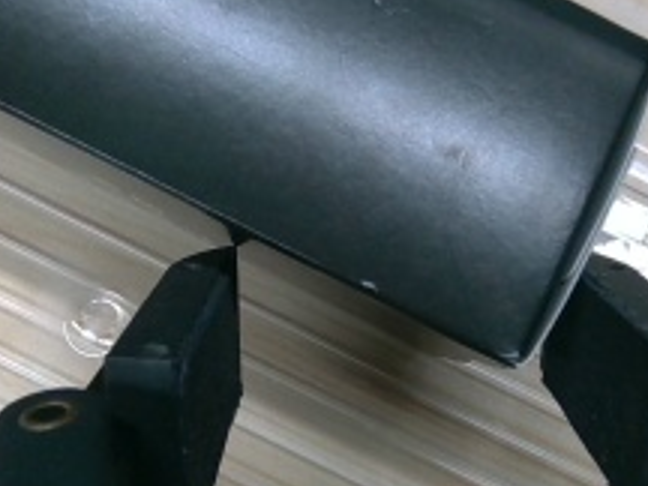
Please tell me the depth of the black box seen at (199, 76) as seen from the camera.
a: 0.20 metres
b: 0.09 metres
b

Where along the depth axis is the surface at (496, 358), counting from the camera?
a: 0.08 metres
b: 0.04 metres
a

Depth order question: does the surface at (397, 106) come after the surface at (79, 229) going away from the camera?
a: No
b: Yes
a

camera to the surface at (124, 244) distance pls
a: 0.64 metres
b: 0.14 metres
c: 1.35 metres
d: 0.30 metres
b

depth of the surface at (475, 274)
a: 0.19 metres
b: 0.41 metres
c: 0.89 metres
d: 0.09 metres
d

